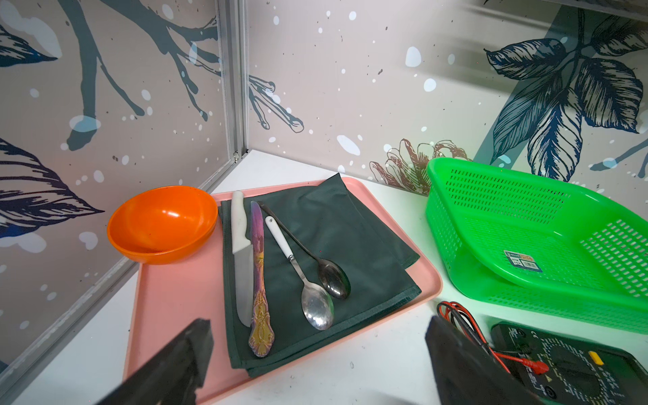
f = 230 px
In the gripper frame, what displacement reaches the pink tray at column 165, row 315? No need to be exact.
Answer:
Go 7 in left, 5 in down and 4 in forward.
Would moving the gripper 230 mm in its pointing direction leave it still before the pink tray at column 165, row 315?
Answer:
No.
